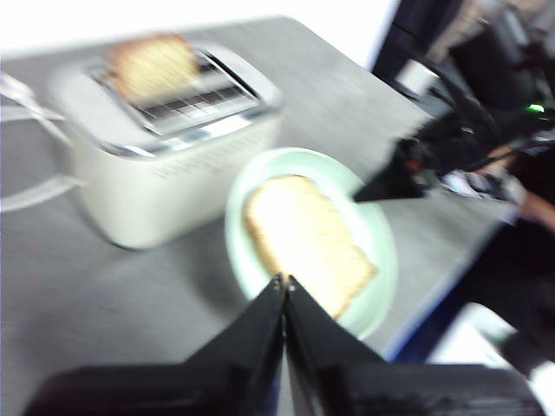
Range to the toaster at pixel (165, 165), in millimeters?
415 mm
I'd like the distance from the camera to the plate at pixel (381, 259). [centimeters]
41.2 cm
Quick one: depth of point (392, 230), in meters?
0.671 m
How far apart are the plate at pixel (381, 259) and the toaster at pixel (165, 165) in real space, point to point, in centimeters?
24.8 cm
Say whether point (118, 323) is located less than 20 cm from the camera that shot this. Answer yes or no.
no
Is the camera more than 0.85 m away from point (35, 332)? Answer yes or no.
no
